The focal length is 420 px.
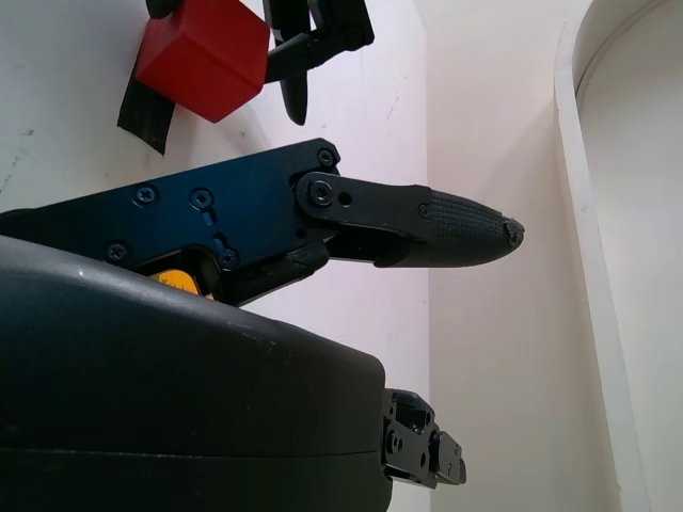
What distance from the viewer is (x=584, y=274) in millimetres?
634

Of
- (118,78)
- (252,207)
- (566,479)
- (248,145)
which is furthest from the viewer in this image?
(566,479)

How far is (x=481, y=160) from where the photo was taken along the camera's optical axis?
814 millimetres

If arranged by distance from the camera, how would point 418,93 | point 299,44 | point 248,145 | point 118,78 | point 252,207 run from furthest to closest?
point 418,93
point 248,145
point 299,44
point 118,78
point 252,207

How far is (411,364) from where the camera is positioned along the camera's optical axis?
2.022 ft

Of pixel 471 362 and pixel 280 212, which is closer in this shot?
pixel 280 212

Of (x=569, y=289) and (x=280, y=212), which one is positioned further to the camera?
(x=569, y=289)

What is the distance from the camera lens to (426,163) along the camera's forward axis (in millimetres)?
781

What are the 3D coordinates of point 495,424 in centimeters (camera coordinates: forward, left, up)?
(68.0, -23.6, -27.2)

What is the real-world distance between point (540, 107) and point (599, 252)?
1.112ft

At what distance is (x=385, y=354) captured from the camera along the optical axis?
1.711 feet

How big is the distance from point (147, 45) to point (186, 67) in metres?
0.03

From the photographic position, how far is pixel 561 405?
0.67 metres

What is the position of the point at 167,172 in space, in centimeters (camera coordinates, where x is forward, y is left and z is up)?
(23.1, 10.2, 4.7)

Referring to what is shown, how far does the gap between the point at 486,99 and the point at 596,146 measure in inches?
9.04

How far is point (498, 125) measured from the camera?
0.83 meters

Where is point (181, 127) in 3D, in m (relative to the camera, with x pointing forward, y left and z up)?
(0.245, 0.099, 0.076)

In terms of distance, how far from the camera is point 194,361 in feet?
0.20

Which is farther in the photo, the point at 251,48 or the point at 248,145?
the point at 248,145

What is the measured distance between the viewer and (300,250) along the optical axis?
0.09 m

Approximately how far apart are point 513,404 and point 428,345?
166 mm

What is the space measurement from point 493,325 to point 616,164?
386 millimetres

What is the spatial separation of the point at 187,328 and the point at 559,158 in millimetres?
826
